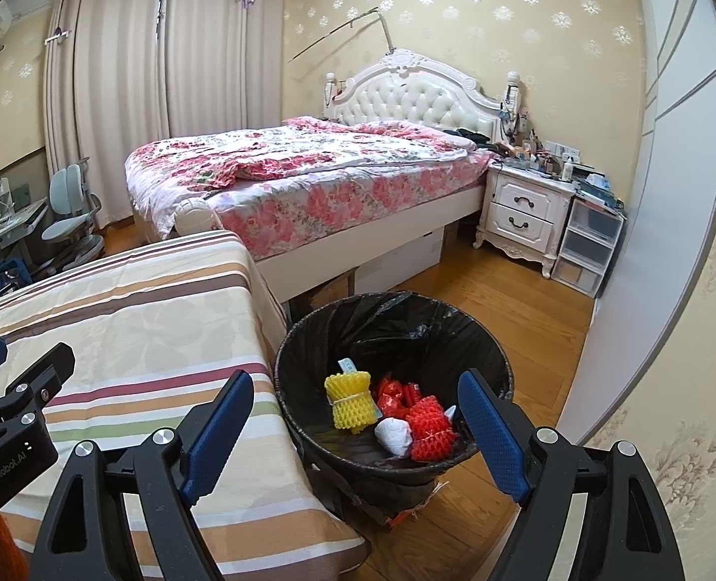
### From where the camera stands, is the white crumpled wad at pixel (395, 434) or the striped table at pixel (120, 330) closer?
striped table

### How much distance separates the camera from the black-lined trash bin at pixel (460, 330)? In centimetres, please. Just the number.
38.8

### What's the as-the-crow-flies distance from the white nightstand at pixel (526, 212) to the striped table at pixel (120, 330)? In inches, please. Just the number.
69.4

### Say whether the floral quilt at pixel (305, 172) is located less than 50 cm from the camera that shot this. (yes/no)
No

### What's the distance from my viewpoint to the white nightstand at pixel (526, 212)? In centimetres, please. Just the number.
147.7

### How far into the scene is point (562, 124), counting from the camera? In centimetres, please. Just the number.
142.3

